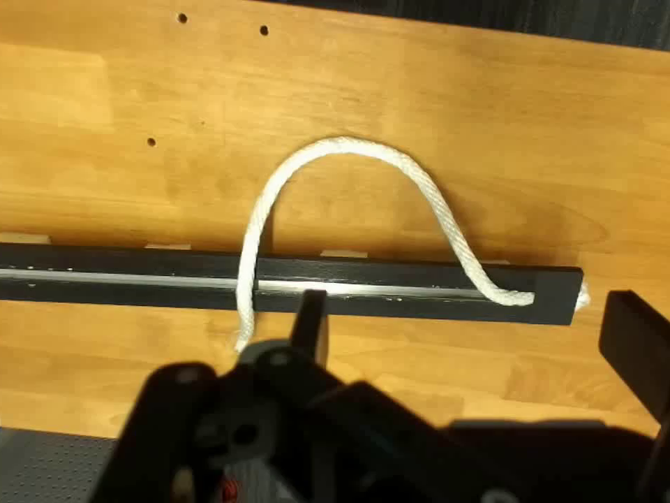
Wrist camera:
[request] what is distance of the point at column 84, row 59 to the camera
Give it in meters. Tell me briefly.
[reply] Roughly 0.542 meters from the viewpoint.
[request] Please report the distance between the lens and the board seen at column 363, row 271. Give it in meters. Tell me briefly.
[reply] It's roughly 0.553 meters from the lens.
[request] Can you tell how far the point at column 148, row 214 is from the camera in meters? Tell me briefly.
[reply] Around 0.610 meters.
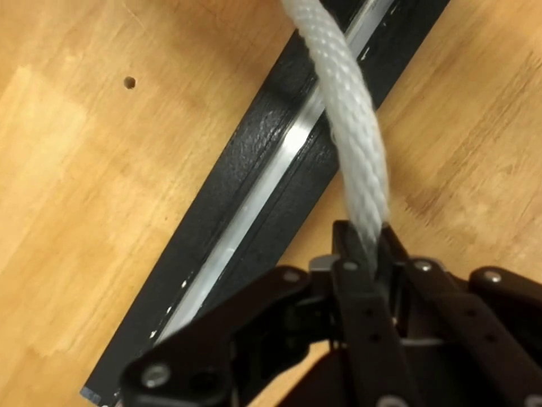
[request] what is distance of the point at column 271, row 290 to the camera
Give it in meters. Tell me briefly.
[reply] Roughly 0.113 meters from the viewpoint.
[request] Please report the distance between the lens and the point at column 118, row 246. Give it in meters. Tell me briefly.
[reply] It's roughly 0.348 meters from the lens.
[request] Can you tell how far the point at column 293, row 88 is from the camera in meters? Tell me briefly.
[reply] Around 0.250 meters.
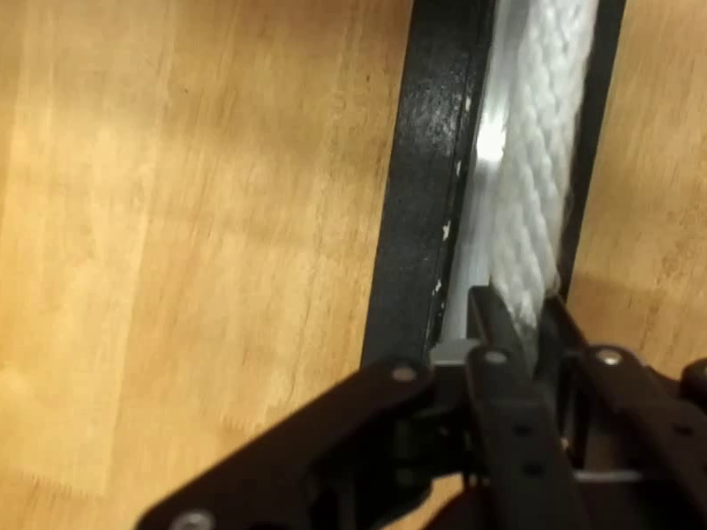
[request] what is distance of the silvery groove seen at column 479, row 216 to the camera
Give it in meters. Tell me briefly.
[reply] Roughly 0.219 meters from the viewpoint.
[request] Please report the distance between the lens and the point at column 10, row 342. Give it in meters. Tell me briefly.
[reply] It's roughly 0.345 meters from the lens.
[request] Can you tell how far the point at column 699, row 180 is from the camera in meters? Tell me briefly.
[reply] Around 0.249 meters.
